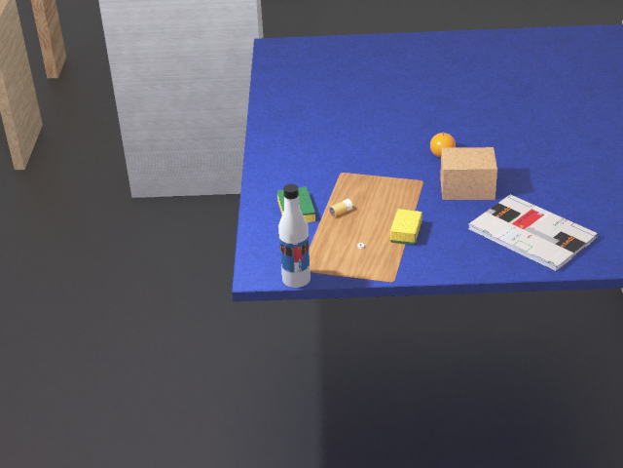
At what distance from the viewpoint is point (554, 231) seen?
2312 millimetres

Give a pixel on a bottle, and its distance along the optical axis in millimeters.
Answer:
(294,241), 2137 millimeters

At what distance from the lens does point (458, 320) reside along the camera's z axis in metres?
3.213

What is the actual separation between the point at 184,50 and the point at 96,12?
1.888m

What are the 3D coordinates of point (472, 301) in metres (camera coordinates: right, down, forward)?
(0.504, 0.212, 3.282)

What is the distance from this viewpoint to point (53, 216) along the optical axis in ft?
12.316

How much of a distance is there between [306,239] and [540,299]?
1.353 m

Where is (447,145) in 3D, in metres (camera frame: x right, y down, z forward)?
(0.332, -0.215, 2.563)

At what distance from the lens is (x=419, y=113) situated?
9.133 ft

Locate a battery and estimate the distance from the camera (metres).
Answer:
(341, 208), 2.401 metres

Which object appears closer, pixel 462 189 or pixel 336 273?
pixel 336 273

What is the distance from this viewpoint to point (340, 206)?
2402 mm

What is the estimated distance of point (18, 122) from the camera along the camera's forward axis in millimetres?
3948

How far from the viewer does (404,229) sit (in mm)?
2303

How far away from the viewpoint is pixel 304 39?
3.175 meters

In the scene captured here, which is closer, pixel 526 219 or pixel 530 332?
pixel 526 219

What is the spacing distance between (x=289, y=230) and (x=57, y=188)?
199.9 cm

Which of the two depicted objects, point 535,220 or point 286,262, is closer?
point 286,262

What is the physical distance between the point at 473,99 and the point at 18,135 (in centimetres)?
190.0
